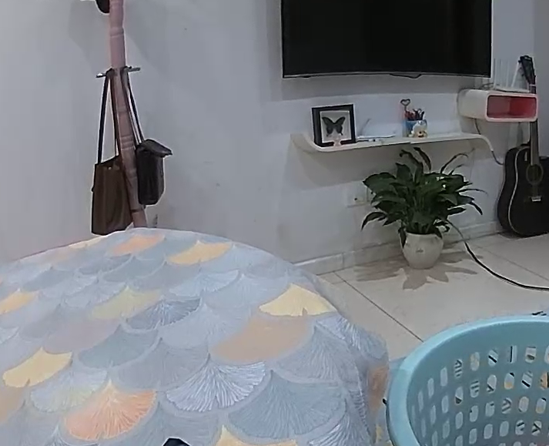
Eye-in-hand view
(1) checking depth order, the coat stand at pixel <124, 88> or the potted plant at pixel <424, 202> nearer the camera?
Solution: coat stand
(2) checking depth order, the guitar at pixel <532, 188> or the pale blue plastic basket at pixel <470, 388> nearer the camera?
Solution: pale blue plastic basket
(3) checking depth order, the point at <543, 194> or the point at <191, 184> nearer the camera?
Solution: point at <191, 184>
